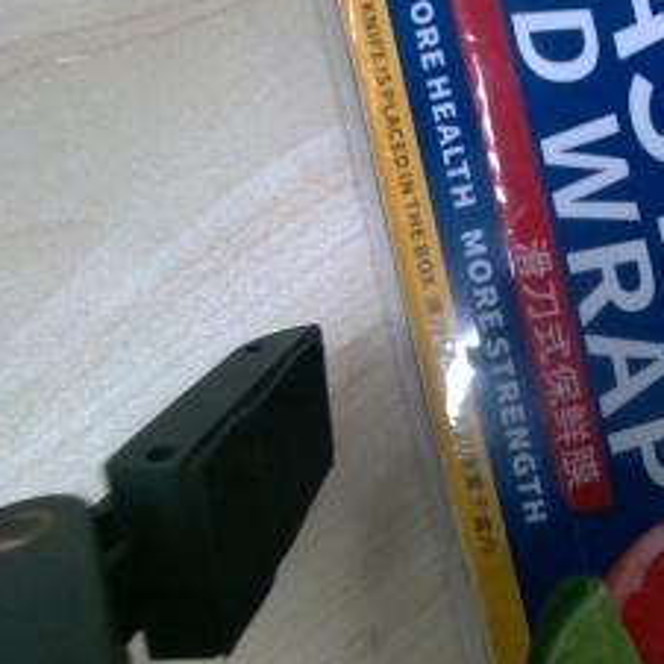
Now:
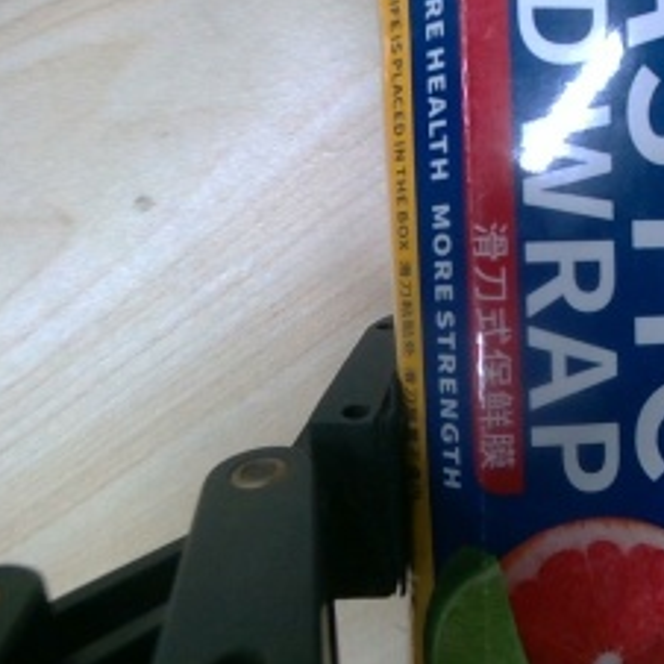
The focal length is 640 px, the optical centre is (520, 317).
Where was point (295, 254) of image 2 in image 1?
[151, 398]
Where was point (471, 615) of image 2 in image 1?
moved
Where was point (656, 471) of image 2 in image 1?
moved
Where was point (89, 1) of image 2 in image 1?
out of view
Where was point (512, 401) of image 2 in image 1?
moved
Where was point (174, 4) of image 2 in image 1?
[7, 110]
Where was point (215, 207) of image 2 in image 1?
[49, 345]
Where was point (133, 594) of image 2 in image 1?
on the gripper
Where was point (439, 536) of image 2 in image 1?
on the gripper
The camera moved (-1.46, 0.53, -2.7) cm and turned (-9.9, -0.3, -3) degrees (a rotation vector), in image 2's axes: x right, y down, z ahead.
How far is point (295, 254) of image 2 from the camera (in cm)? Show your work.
Match in image 1: (151, 398)
Lens distortion: small
With the camera's turn undone = (151, 398) rotated by (9.9, 0.3, 3) degrees = (156, 268)
Shift in x = 156 - 295 = -139 px
Pixels from centre = 156 - 520 = -364 px
Depth = (focal length * move right - pixels from centre * move ahead) / shift = (640 * (-1.46) - (-364) * (-2.7)) / (-139) = (-934.4 - 982.8) / (-139) = -1917.2 / (-139) = 13.8 cm
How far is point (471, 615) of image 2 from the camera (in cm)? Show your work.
Match in image 1: it moved, so can't triangulate
Depth by eye: about 6.2 cm
